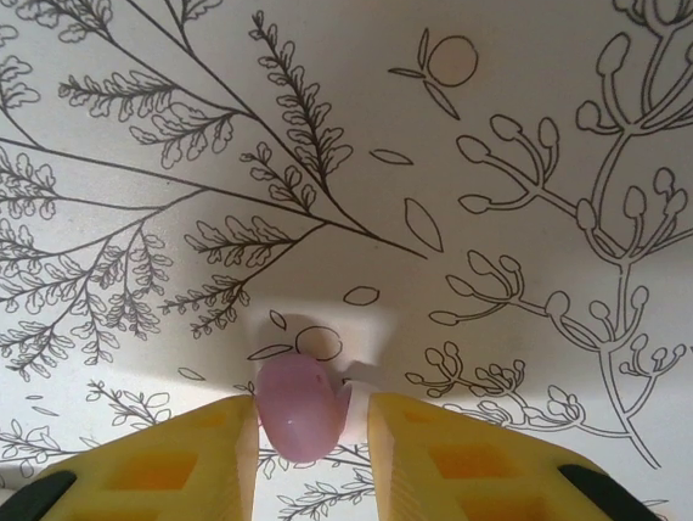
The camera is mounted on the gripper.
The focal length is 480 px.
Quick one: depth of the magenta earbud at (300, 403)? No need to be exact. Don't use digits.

Nine centimetres.

